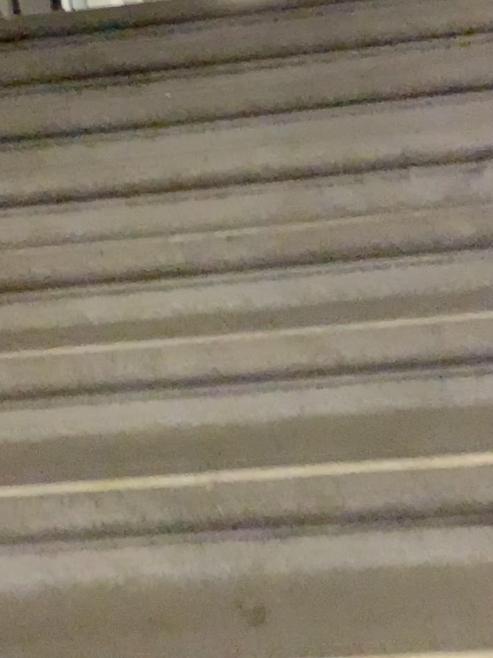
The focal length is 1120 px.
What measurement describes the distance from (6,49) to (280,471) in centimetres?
208

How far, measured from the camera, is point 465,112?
99.9 inches

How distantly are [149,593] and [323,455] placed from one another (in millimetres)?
334

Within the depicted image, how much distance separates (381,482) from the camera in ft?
5.22

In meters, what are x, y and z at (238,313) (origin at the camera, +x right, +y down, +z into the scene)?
(-0.01, -0.03, 2.01)

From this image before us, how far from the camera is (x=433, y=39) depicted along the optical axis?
2874 millimetres

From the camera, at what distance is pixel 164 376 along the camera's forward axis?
187 cm

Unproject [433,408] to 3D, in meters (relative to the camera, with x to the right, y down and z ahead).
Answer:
(0.29, 0.13, 1.76)

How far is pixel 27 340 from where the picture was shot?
2.01 meters

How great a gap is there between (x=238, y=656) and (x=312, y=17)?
213 centimetres

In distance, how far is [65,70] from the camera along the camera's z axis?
3.09m

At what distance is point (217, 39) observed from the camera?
10.0 feet

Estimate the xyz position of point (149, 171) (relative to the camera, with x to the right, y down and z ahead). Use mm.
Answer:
(-215, -347, 2473)

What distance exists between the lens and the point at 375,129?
251cm

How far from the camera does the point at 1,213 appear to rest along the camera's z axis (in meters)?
2.39

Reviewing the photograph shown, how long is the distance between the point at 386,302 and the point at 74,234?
2.23 feet
